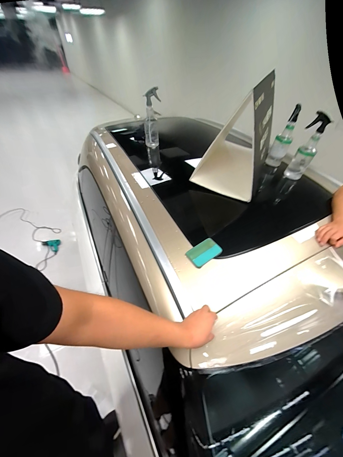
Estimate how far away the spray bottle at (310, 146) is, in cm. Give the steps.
Opposite edges: (324, 113), (291, 180)
Physical size ≈ 38.0 cm
Size in pixels = sqrt((324 - 291)^2 + (180 - 113)^2) = 75 px
Focal length ≈ 200 px
Distance = focal length * physical size / size in pixels = 200 * 38.0 / 75 = 101.3 cm
